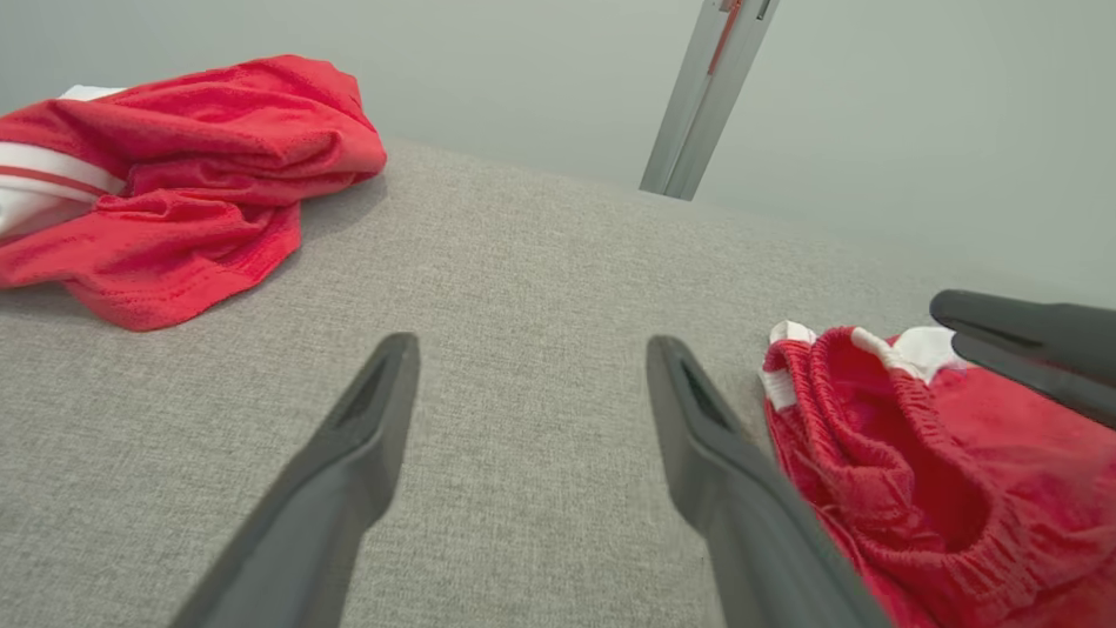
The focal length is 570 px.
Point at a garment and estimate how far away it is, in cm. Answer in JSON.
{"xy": [125, 195], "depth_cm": 25.1}
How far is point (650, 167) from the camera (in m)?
0.730
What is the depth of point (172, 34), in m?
0.663
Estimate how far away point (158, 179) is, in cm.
24.5
